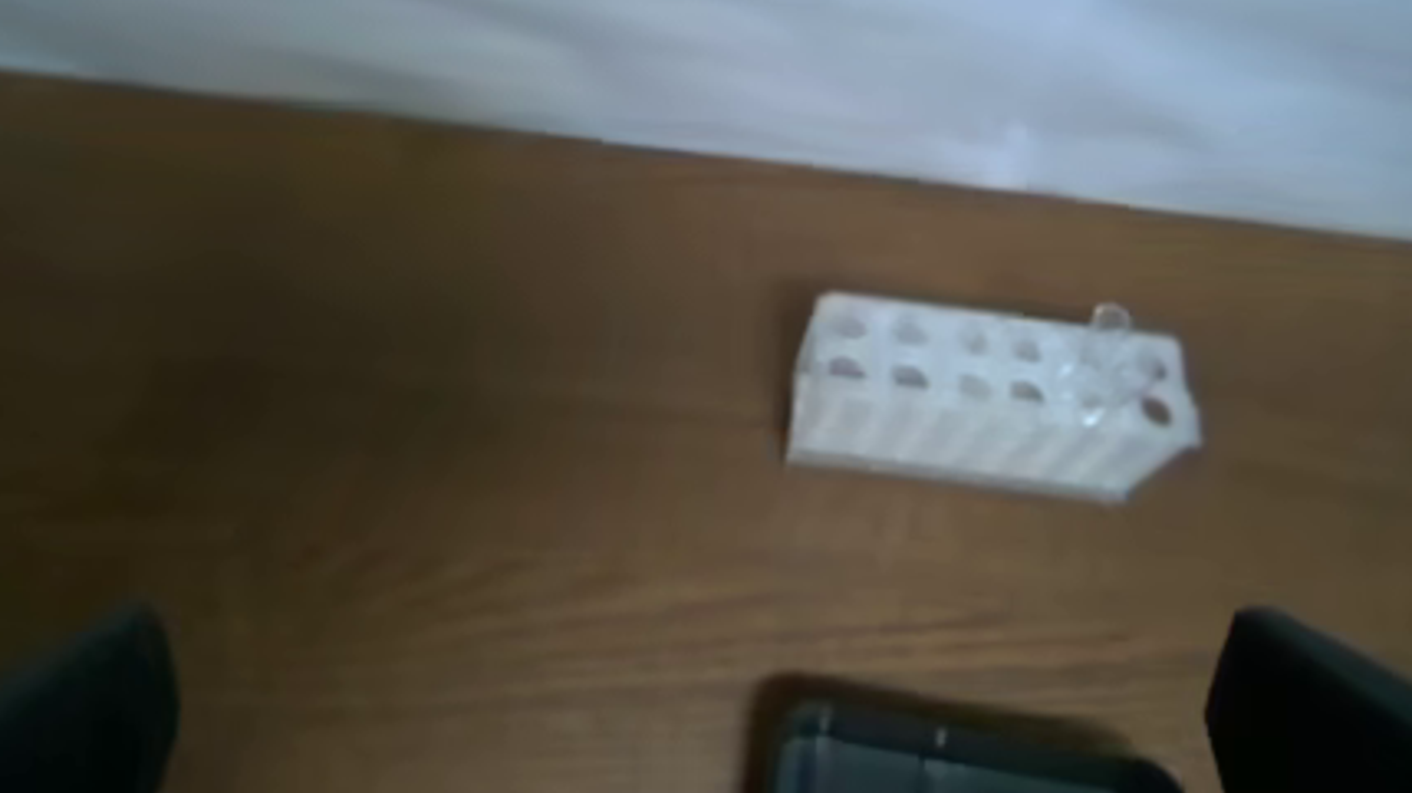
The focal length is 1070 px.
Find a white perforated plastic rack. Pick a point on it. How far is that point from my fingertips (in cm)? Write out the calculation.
Where the fingertips would meet: at (689, 672), depth ≈ 9.7 cm
White perforated plastic rack: at (946, 393), depth ≈ 49.5 cm
Forward = object depth − fingertip depth = 49.5 − 9.7 = 39.8 cm
Right of the fingertips ≈ 12.0 cm
Down from the fingertips ≈ 1.7 cm
Straight-line distance = √(forward² + right² + down²) = √(39.8² + 12.0² + 1.7²) = 41.6 cm
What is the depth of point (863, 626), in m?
0.520
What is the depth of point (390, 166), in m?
0.628
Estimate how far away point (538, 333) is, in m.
0.583
